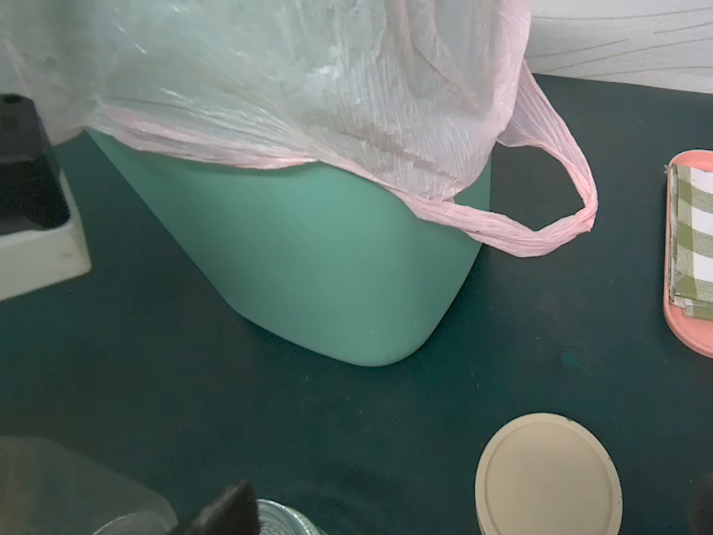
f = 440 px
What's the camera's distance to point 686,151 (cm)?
36.4 cm
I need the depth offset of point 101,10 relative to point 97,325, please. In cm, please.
-26.2 cm
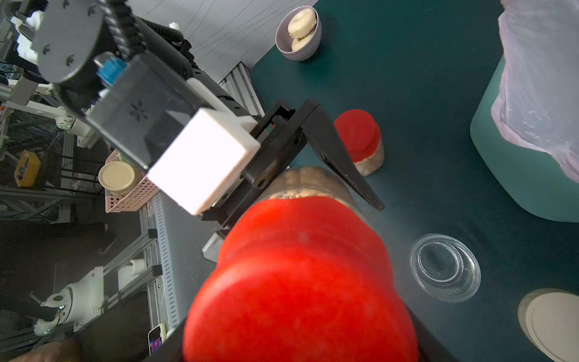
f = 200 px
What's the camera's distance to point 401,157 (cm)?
38.4 cm
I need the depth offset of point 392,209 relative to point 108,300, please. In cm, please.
-25.4 cm
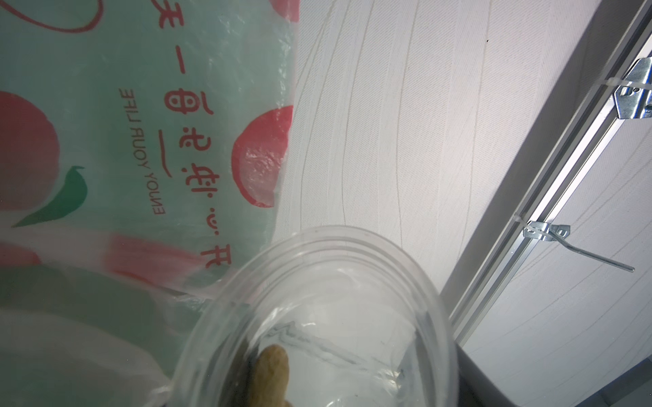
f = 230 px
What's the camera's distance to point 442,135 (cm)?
35.4 cm
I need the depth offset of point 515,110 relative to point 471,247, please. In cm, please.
-9.1 cm
